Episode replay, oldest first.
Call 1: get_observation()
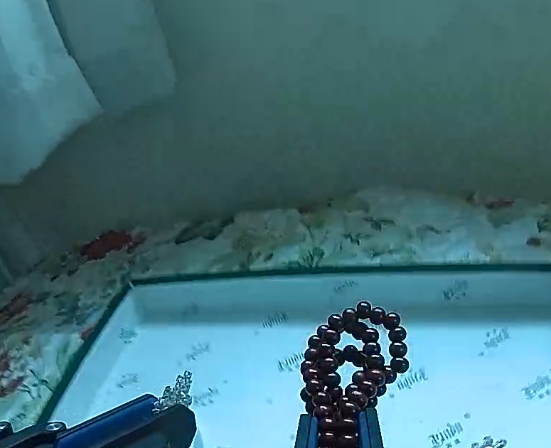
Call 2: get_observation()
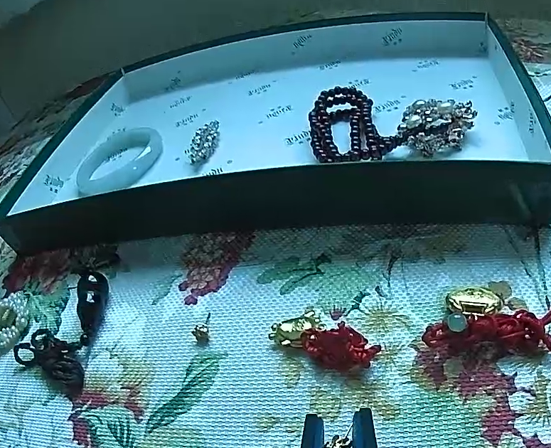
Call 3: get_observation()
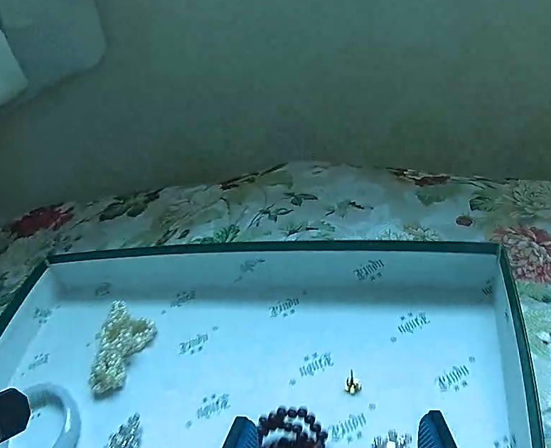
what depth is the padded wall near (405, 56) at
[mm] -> 404
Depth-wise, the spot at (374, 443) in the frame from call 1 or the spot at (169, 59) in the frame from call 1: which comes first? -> spot at (374, 443) in the frame from call 1
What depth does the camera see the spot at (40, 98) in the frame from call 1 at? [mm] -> 353
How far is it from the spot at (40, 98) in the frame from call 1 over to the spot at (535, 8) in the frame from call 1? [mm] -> 469
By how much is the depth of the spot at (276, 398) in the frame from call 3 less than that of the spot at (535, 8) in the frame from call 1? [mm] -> 130
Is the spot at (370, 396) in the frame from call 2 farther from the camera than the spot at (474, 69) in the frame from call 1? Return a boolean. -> False
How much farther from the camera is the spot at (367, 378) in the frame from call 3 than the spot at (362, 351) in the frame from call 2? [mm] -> 68
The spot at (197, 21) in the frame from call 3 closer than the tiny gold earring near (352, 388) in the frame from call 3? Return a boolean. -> False
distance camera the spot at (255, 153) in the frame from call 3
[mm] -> 498
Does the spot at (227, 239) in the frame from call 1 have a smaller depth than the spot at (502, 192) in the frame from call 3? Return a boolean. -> False
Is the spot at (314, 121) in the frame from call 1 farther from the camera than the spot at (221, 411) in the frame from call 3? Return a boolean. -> True
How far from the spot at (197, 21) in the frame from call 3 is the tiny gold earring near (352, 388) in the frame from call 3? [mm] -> 389
